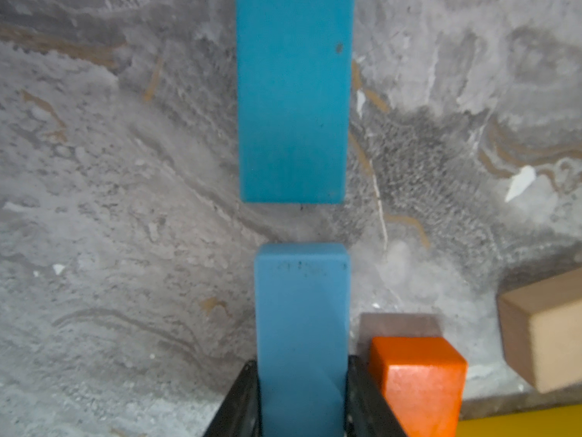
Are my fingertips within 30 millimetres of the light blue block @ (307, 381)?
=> Yes
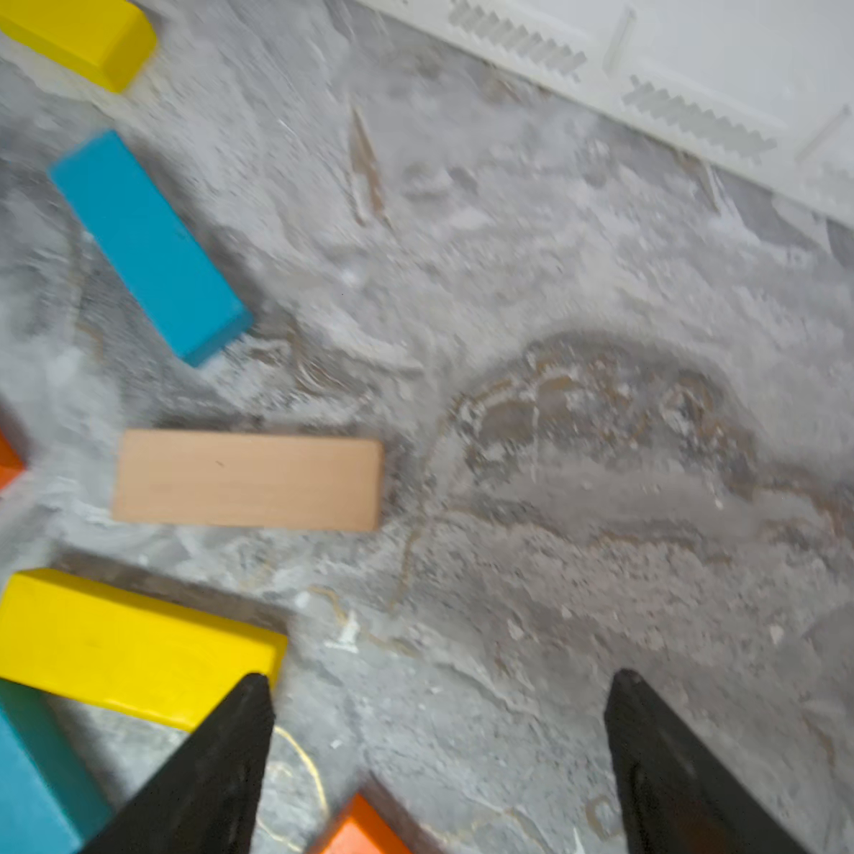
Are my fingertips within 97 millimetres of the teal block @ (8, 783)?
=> No
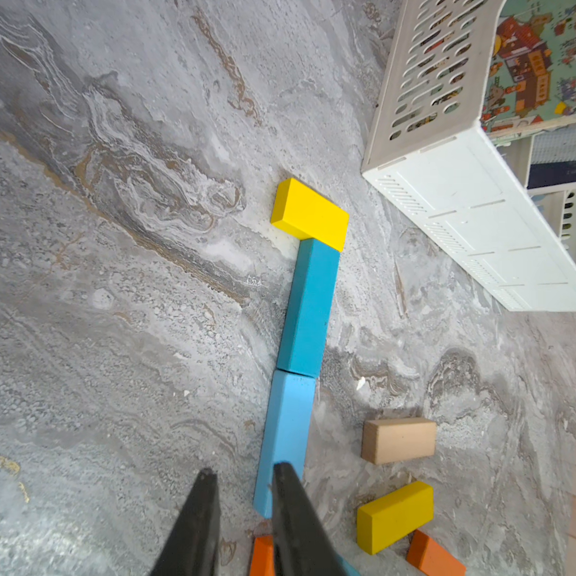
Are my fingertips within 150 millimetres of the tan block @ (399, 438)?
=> No
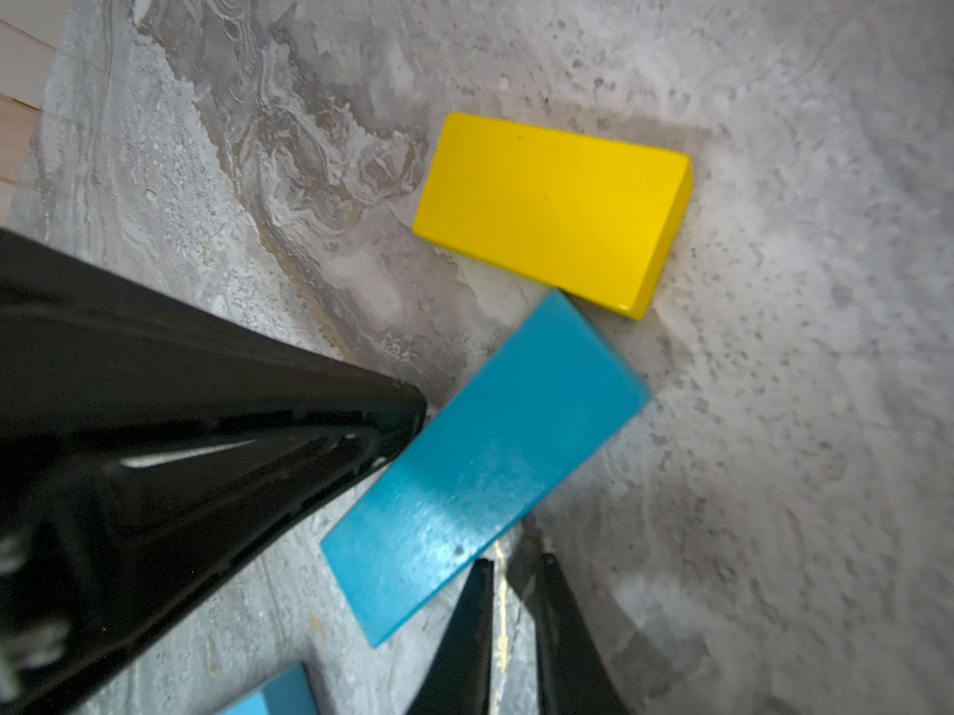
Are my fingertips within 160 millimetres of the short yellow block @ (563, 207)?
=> Yes
